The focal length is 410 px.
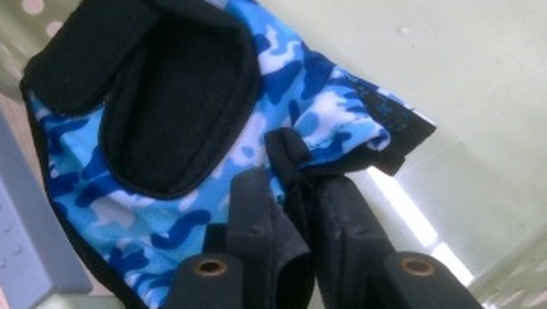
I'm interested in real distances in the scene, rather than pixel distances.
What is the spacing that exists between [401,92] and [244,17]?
103 millimetres

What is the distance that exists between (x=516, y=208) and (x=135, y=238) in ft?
0.440

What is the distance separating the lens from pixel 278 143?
3.52 inches

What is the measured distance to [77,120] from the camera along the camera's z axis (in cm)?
9.9

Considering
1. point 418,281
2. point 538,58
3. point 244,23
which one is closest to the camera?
point 418,281

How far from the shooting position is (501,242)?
14.9 cm

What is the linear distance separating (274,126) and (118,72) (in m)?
0.040

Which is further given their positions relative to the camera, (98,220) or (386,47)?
(386,47)

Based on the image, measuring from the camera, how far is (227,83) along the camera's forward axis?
95 millimetres

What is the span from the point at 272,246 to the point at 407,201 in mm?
102

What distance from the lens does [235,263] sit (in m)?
0.067

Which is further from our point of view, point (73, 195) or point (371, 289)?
point (73, 195)

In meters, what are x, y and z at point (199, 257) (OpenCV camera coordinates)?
(-0.013, 0.018, 0.068)

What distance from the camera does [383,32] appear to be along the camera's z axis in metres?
0.188

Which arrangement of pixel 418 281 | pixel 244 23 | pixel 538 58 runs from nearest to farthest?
1. pixel 418 281
2. pixel 244 23
3. pixel 538 58

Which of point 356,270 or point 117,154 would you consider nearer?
point 356,270

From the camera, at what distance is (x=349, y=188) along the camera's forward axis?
0.280 ft

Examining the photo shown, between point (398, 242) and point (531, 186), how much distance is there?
0.174ft

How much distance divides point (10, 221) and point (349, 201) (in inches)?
2.97

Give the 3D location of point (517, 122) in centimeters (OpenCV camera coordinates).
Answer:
(9.5, -1.2, 16.5)

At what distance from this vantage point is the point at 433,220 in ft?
0.511

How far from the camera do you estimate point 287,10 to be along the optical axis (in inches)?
7.88

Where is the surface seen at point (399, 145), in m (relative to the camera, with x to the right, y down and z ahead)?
(0.027, -0.002, 0.089)
